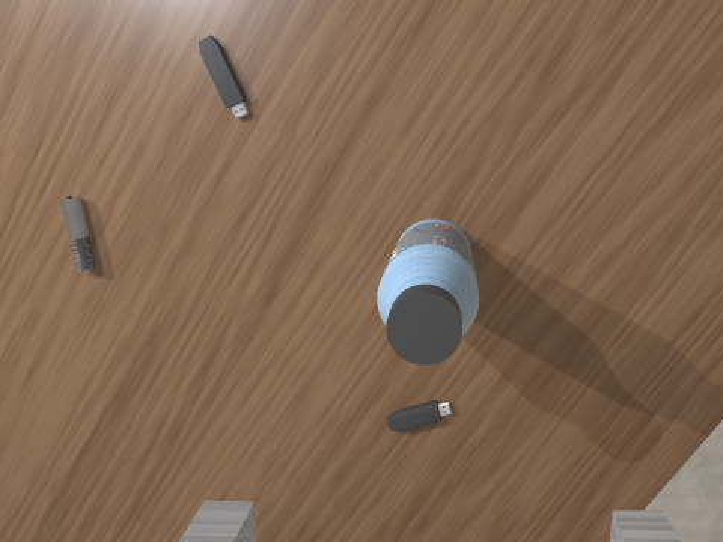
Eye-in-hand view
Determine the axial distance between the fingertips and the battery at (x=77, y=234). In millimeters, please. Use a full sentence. In the gripper's forward direction, the gap from the tips to the battery at (x=77, y=234) measures 227 mm.
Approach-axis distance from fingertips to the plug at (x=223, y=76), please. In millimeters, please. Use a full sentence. Only counting the approach direction, the plug at (x=223, y=76) is forward of the fingertip plane by 230 mm.
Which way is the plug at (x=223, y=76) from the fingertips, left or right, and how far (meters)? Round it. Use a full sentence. Measured left/right from the fingertips, the plug at (x=223, y=76) sits 0.12 m left.
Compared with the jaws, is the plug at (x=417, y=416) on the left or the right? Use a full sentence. The lateral correction needed for the plug at (x=417, y=416) is to the left.
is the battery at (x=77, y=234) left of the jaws Yep
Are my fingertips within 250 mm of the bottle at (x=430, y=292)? Yep
